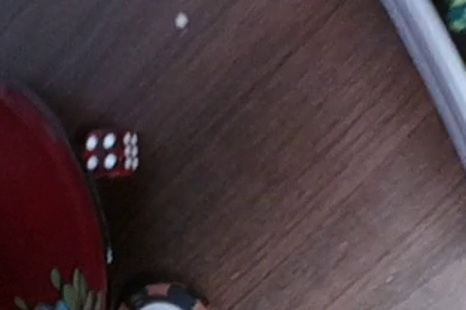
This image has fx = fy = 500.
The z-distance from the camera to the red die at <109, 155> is 169mm.
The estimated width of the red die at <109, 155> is 20mm.
